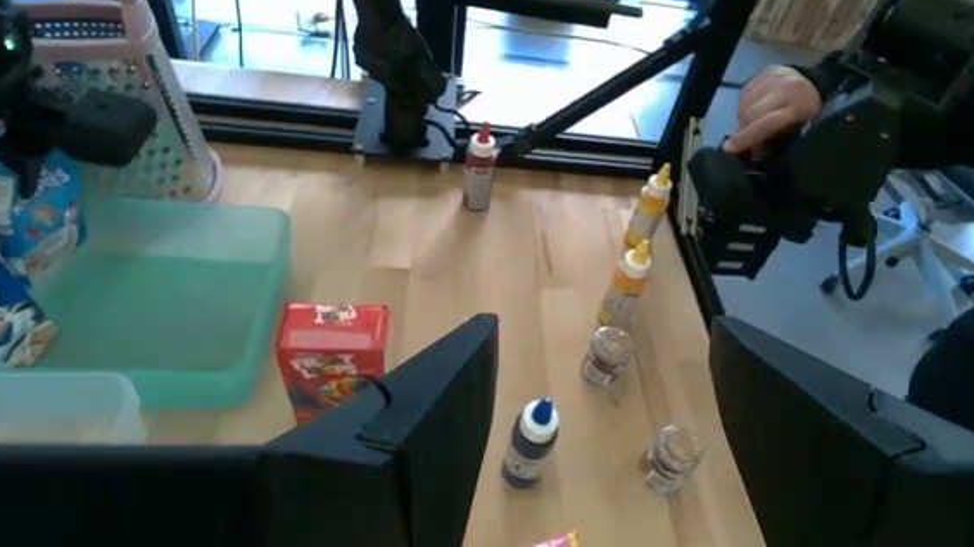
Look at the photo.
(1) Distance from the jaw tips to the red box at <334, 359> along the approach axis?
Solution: 250mm from the fingertips.
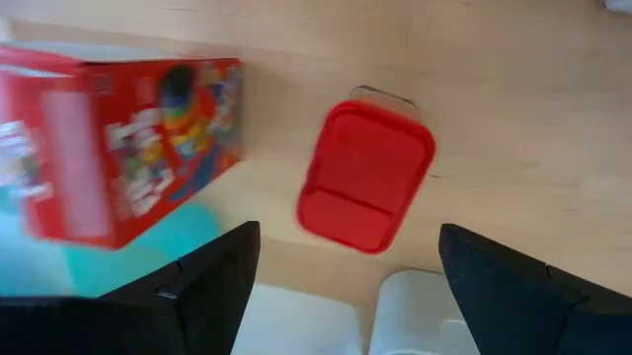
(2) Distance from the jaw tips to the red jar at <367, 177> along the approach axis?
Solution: 32mm from the fingertips.
